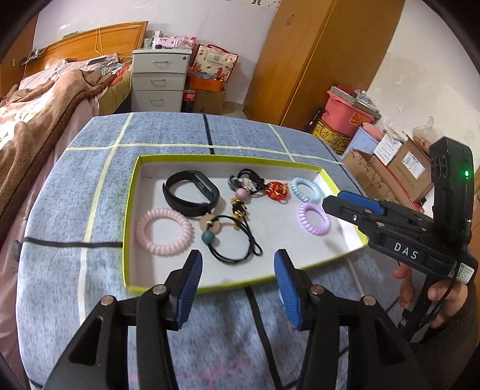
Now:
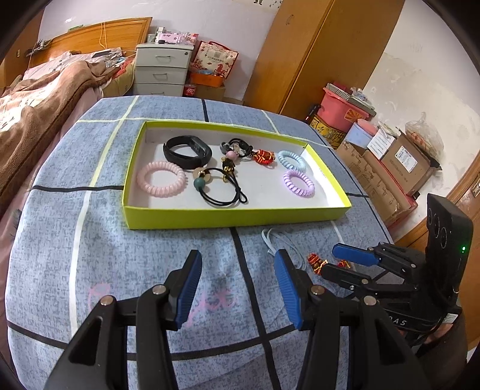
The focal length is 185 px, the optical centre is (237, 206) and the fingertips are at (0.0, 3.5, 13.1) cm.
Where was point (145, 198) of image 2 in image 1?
[148, 258]
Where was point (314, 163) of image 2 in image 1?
[328, 190]
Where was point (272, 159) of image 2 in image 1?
[286, 193]
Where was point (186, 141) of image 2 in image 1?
[188, 176]
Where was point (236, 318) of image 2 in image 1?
[254, 379]
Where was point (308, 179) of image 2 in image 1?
[324, 212]
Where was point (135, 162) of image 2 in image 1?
[132, 210]
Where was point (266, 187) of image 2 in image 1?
[281, 228]
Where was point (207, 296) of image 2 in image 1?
[225, 362]
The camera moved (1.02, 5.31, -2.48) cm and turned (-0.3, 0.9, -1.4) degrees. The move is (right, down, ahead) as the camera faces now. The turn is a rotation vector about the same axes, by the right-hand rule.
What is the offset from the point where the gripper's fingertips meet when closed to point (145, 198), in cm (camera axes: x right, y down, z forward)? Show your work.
Match in image 1: (148, 258)
Lens distortion: too large to triangulate
Estimated depth ≈ 17.4 cm
Right of the camera ≈ -9.5 cm
Down from the camera ≈ -0.8 cm
Offset = (right, down, depth) - fingertips = (-9.5, -0.8, 17.4) - (0.0, 3.5, 13.1) = (-9.5, -4.3, 4.3) cm
If I closed now, would that point be between the fingertips? no
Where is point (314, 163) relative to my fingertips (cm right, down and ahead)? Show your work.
Match in image 1: (328, 190)
Lens distortion: too large to triangulate
Estimated depth ≈ 29.8 cm
Right of the camera ≈ 13.5 cm
Down from the camera ≈ -7.5 cm
Offset = (right, down, depth) - fingertips = (13.5, -7.5, 29.8) - (0.0, 3.5, 13.1) = (13.5, -11.0, 16.7) cm
If I closed now, would that point be between the fingertips? no
